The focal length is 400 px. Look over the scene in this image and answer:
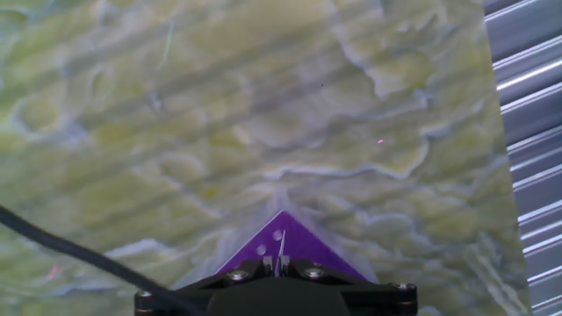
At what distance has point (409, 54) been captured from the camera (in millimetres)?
309

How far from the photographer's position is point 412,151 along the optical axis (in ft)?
1.116

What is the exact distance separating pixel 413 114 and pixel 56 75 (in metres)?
0.274

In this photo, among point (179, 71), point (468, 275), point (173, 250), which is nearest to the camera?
point (179, 71)

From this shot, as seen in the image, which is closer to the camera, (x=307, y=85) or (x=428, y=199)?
(x=307, y=85)

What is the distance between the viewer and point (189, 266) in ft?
1.168

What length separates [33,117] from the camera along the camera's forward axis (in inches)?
11.62

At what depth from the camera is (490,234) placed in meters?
0.382

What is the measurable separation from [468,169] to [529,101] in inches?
2.95

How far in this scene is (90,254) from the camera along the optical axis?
341 millimetres

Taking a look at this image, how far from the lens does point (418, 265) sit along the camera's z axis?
0.386m

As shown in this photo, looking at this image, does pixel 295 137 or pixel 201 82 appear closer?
pixel 201 82

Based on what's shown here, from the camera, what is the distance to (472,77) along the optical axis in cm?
32.2

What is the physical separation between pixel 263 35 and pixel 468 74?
0.548ft

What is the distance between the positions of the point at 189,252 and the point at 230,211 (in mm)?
53

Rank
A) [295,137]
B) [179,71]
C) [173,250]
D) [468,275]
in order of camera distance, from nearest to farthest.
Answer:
[179,71] < [295,137] < [173,250] < [468,275]

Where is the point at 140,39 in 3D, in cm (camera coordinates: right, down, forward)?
(-10.2, -8.2, 28.4)

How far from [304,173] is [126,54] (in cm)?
16.5

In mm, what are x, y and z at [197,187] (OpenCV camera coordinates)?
(-72, 28, 330)

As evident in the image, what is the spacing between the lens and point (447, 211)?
366mm

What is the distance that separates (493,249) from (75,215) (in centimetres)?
38.4

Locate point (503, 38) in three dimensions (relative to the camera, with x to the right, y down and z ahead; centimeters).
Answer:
(17.4, -9.2, 31.5)

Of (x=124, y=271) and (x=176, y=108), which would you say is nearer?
(x=176, y=108)
